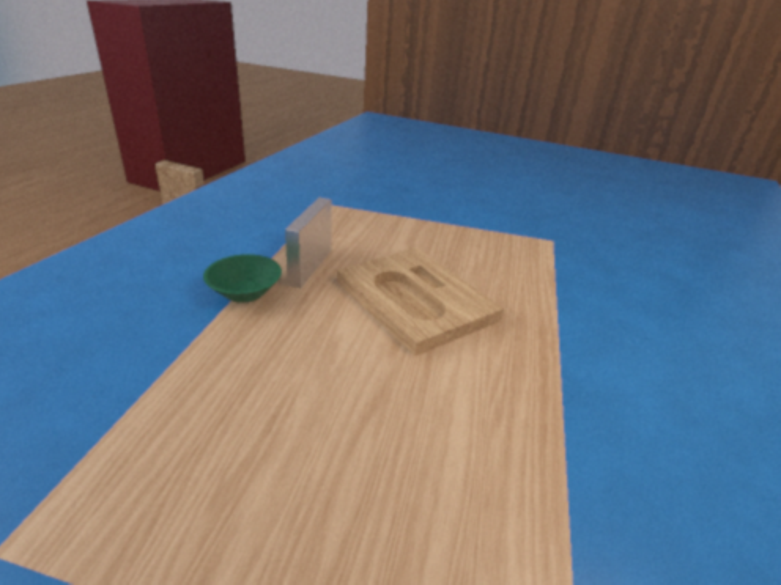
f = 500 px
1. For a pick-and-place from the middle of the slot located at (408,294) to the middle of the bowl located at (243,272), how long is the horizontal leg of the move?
22 cm.
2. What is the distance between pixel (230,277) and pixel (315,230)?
13 cm.
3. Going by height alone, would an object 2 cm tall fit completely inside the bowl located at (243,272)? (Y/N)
Y.
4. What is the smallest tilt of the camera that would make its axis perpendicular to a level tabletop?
57 degrees.
